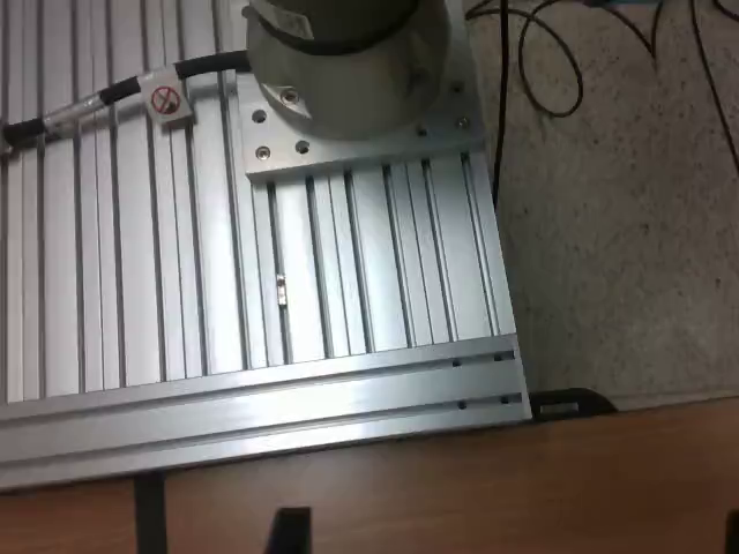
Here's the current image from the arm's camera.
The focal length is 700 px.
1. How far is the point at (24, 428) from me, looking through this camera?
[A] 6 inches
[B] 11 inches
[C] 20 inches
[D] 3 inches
C
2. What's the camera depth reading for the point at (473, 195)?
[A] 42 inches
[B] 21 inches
B
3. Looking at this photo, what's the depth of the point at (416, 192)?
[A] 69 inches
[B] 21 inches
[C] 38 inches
B
